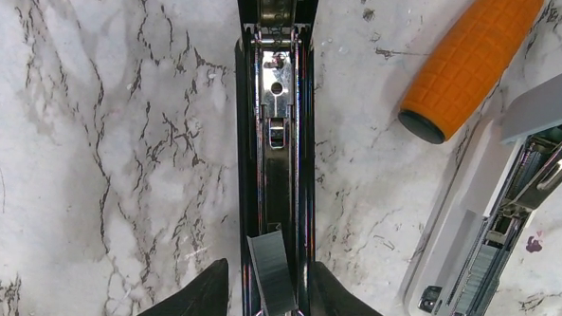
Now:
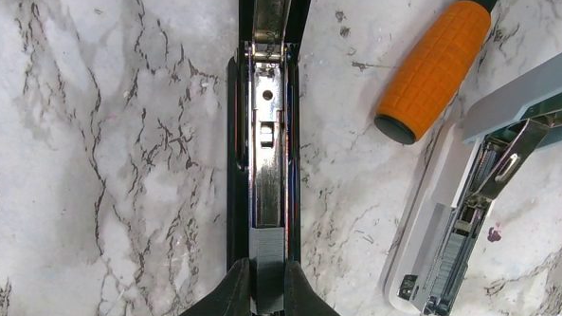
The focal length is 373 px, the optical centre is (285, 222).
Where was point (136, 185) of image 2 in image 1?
[141, 183]
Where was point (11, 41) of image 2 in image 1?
[12, 31]
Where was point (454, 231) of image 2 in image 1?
[485, 242]
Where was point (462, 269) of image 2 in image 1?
[493, 285]
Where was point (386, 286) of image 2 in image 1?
[406, 296]
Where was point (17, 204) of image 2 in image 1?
[24, 200]
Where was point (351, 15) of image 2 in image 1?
out of view
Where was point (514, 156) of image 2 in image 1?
[561, 161]
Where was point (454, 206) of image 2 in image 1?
[487, 215]
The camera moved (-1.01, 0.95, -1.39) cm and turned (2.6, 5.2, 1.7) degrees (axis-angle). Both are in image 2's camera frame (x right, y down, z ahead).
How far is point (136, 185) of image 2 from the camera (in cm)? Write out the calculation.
Match in image 1: (141, 183)
Lens distortion: small
With the camera's turn undone = (141, 183) rotated by (-2.6, -5.2, -1.7) degrees = (100, 204)
Parallax in x = 100 − 136 = -36 px
Pixels from centre = 100 − 285 = -185 px
Depth = (focal length × move right − pixels from centre × move ahead) / parallax = (373 × (-1.01) − (-185) × (-1.39)) / (-36) = (-376.73 − 257.15) / (-36) = -633.88 / (-36) = 17.6 cm
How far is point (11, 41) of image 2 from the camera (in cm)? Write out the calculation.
Match in image 1: (12, 31)
Lens distortion: small
With the camera's turn undone = (12, 31) rotated by (-2.6, -5.2, -1.7) degrees = (-43, 48)
Parallax in x = -43 − 11 = -54 px
Pixels from centre = -43 − 285 = -328 px
Depth = (focal length × move right − pixels from centre × move ahead) / parallax = (373 × (-1.01) − (-328) × (-1.39)) / (-54) = (-376.73 − 455.92) / (-54) = -832.65 / (-54) = 15.4 cm
